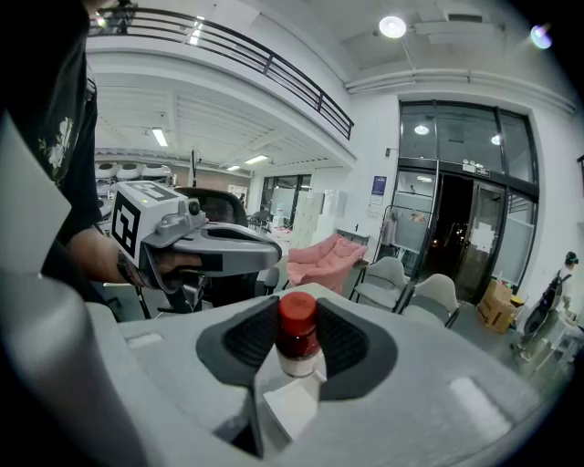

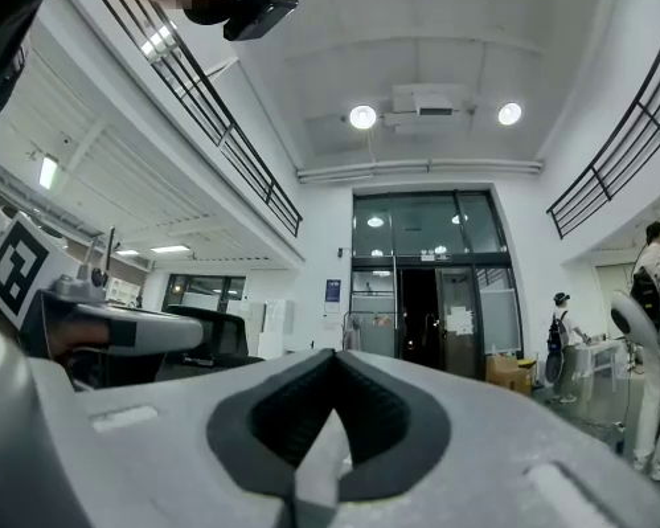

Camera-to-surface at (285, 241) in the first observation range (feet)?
15.0 ft from the camera.
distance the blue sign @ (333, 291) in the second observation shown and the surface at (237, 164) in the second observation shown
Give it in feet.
About 9.6 ft.
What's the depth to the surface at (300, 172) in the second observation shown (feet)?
Around 15.6 ft.
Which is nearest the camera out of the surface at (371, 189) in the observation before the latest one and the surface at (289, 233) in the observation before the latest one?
Going with the surface at (371, 189) in the observation before the latest one.
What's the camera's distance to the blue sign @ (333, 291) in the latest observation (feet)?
Approximately 13.2 ft.
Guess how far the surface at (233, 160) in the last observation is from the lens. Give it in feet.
Around 8.7 ft.
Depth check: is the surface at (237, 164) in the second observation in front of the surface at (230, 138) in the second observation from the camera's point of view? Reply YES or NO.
NO
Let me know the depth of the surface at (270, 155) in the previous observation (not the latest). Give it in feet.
Maybe 13.6 ft.
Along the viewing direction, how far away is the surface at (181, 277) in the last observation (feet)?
Estimated at 17.5 ft.
